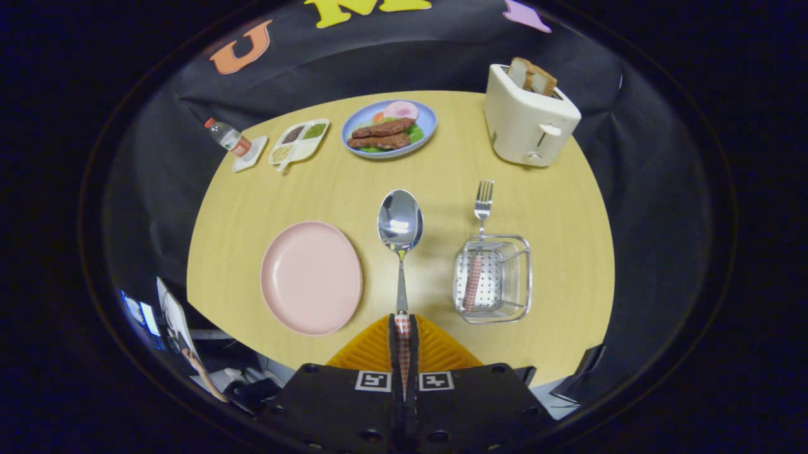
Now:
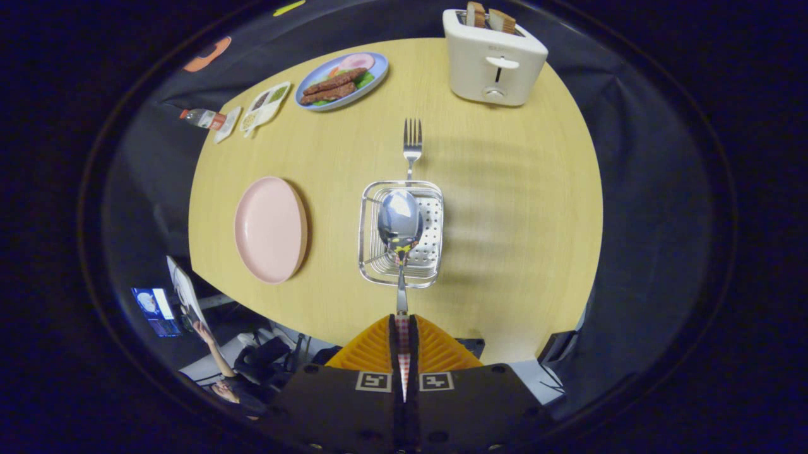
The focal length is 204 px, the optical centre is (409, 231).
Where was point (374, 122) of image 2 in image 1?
[429, 177]
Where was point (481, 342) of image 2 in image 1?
[532, 367]
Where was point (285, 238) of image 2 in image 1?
[331, 288]
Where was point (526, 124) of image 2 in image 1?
[552, 182]
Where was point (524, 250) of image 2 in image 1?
[561, 287]
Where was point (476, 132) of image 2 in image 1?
[518, 191]
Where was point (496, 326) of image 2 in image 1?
[543, 351]
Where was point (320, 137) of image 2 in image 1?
[372, 186]
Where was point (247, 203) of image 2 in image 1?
[281, 244]
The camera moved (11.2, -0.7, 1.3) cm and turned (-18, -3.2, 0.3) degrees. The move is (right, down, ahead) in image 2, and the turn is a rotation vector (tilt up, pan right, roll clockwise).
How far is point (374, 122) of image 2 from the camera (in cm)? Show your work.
Same point in image 1: (429, 177)
Lens distortion: too large to triangulate
Depth ≈ 28.8 cm
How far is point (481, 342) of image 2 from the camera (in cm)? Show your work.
Same point in image 1: (532, 367)
Lens distortion: too large to triangulate
Depth ≈ 25.6 cm
